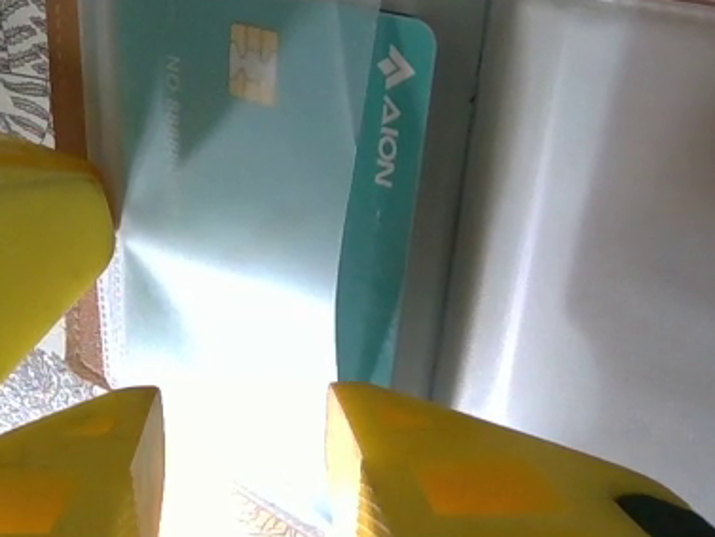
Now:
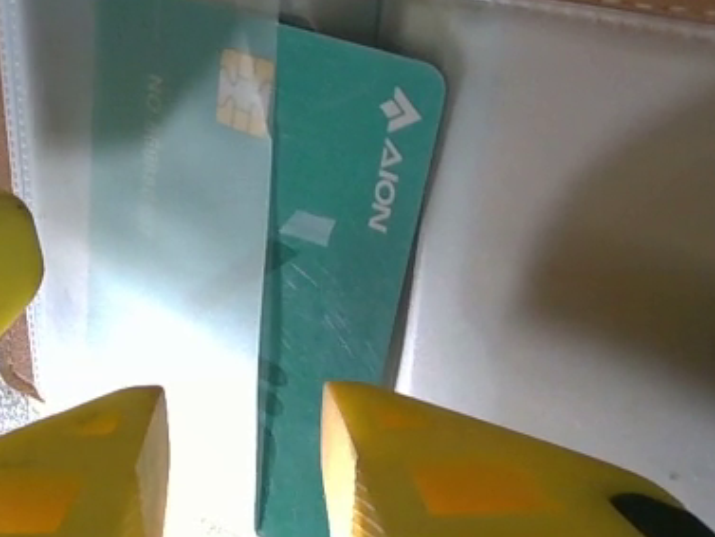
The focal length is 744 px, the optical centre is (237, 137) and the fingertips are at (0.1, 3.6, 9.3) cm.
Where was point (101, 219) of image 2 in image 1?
[178, 217]
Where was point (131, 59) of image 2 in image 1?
[217, 59]
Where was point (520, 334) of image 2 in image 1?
[627, 339]
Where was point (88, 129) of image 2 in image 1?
[173, 131]
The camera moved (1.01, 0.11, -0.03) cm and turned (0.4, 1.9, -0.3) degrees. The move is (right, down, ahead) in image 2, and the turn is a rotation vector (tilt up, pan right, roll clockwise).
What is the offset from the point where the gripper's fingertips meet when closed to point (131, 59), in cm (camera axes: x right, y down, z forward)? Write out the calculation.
Same point in image 1: (217, 59)
Lens distortion: small
Without the rotation = (217, 59) rotated by (-0.4, -1.9, 0.3) degrees = (193, 64)
Shift in x = 193 − 131 = 62 px
Pixels from centre = 193 − 237 = -44 px
Depth = (focal length × move right − pixels from centre × move ahead) / shift = (744 × 1.01 − (-44) × (-0.03)) / 62 = (751.44 − 1.32) / 62 = 750.12 / 62 = 12.1 cm
Right of the camera = (x − centre x) × depth / focal length = (131 − 237) × 12.1 / 744 = -1.7 cm
Down from the camera = (y − centre y) × depth / focal length = (59 − 137) × 12.1 / 744 = -1.3 cm
Offset = (right, down, depth) − fingertips = (-1.7, -1.3, 12.1) − (0.1, 3.6, 9.3) = (-1.8, -4.9, 2.8) cm
If I closed now, would that point be between the fingertips? no
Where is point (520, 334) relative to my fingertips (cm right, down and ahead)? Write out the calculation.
Same point in image 1: (627, 339)
Lens distortion: small
Without the rotation = (627, 339) rotated by (-0.4, -1.9, 0.3) degrees = (596, 343)
Shift in x = 596 − 520 = 76 px
Pixels from centre = 596 − 237 = 359 px
Depth = (focal length × move right − pixels from centre × move ahead) / shift = (744 × 1.01 − 359 × (-0.03)) / 76 = (751.44 − (-10.77)) / 76 = 762.21 / 76 = 10.0 cm
Right of the camera = (x − centre x) × depth / focal length = (520 − 237) × 10.0 / 744 = 3.8 cm
Down from the camera = (y − centre y) × depth / focal length = (334 − 137) × 10.0 / 744 = 2.6 cm
Offset = (right, down, depth) − fingertips = (3.8, 2.6, 10.0) − (0.1, 3.6, 9.3) = (3.7, -1.0, 0.7) cm
If I closed now, would that point be between the fingertips? maybe
